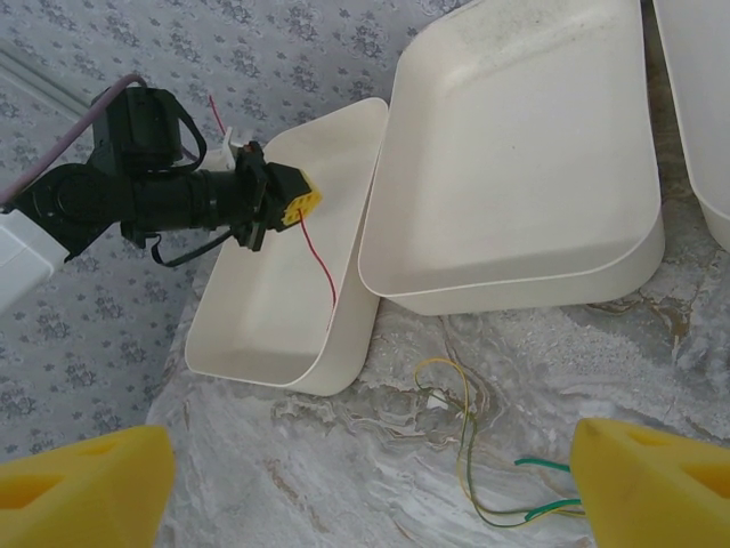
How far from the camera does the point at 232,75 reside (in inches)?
26.03

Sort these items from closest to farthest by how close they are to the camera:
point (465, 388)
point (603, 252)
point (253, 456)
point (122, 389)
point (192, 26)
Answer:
1. point (603, 252)
2. point (465, 388)
3. point (253, 456)
4. point (192, 26)
5. point (122, 389)

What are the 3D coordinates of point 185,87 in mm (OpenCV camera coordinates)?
(-285, -295, 697)

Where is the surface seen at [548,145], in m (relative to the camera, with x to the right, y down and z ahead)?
(0.183, -0.130, 0.447)

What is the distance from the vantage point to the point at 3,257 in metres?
0.310

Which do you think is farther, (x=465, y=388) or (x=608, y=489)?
(x=465, y=388)

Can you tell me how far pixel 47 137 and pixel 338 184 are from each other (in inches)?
19.29

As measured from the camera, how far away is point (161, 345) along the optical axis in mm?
811

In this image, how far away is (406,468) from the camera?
39.7 centimetres

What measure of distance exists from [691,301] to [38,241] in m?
0.475

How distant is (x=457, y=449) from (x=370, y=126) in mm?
410

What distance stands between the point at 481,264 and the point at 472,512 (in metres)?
0.217

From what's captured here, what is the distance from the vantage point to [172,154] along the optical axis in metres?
0.404

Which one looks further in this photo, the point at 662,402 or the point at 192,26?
the point at 192,26

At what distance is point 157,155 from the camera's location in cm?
39.3

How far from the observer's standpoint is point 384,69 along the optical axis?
2.004 ft

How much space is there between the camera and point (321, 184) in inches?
26.61

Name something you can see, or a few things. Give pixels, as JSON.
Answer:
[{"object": "yellow cable", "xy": [464, 389]}]
